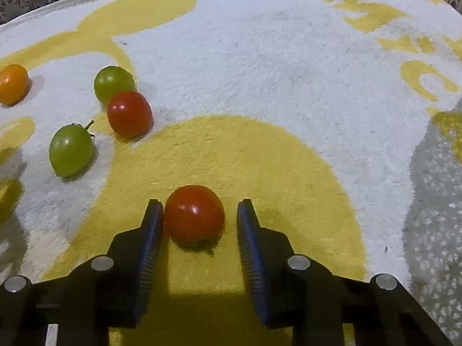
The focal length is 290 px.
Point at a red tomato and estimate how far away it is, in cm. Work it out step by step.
Location: (194, 211)
Edges: (164, 216), (224, 216)
Size in the image = 224 − 164 = 60 px
Real size ≈ 2.5 cm
Distance from the camera = focal length × real size / size in the image = 290 × 2.5 / 60 = 12.1 cm
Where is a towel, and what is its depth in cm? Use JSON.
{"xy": [305, 89], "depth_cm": 17.6}
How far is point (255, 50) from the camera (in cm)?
21.4
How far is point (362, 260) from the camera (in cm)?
10.1
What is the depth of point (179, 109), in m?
0.191
